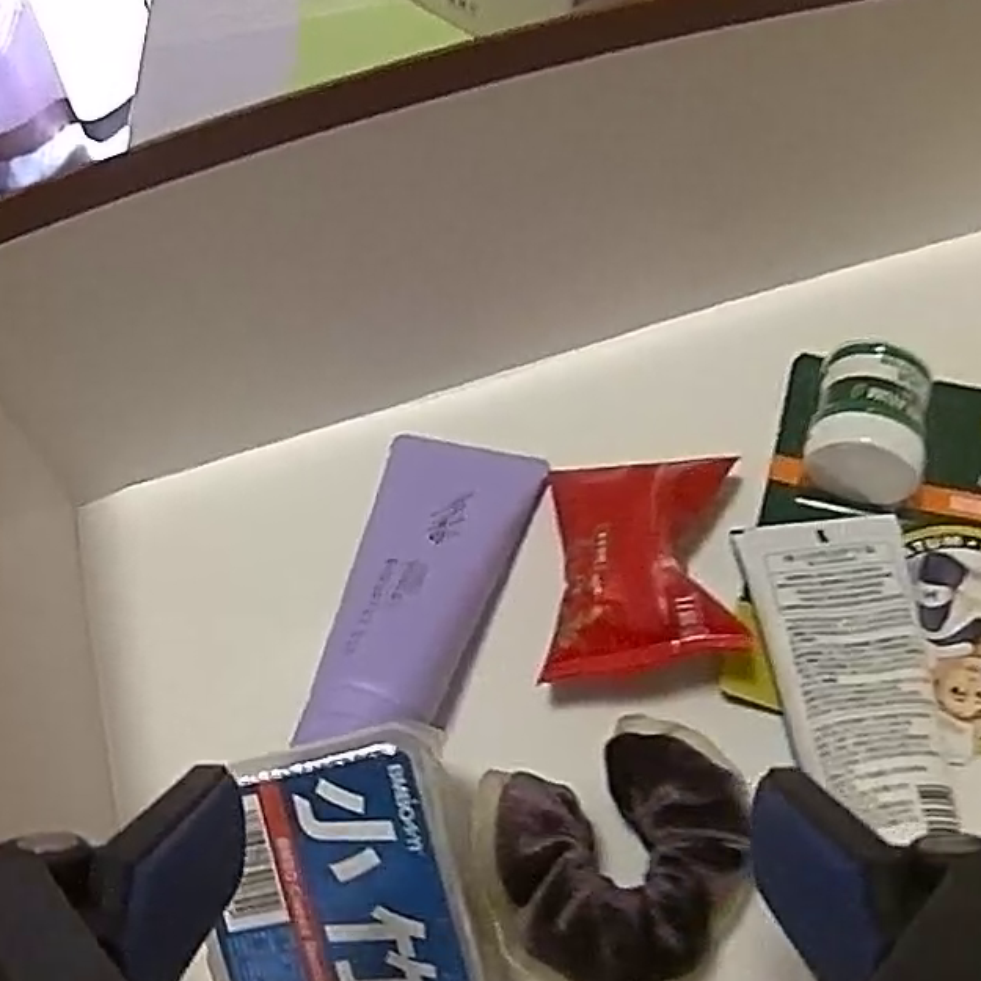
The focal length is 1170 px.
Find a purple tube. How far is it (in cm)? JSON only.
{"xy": [449, 514], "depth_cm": 30.8}
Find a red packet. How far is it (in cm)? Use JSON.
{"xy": [633, 612], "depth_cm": 27.5}
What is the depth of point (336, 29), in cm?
45.1
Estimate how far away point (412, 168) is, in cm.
27.3
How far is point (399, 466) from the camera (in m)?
0.324
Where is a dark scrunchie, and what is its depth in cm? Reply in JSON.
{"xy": [606, 939], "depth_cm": 22.4}
